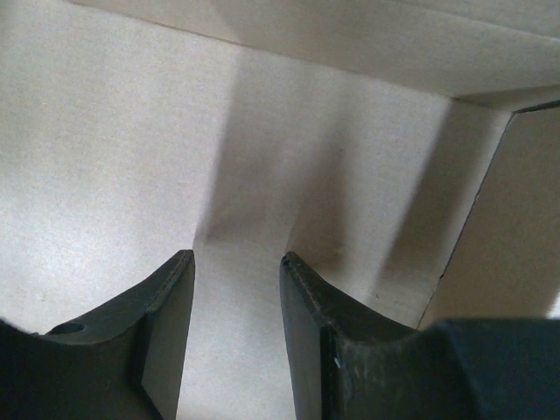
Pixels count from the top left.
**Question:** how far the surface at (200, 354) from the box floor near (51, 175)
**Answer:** 10.4 cm

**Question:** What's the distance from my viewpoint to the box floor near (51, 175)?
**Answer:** 15.9 cm

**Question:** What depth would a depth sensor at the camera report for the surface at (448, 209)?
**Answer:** 13.5 cm

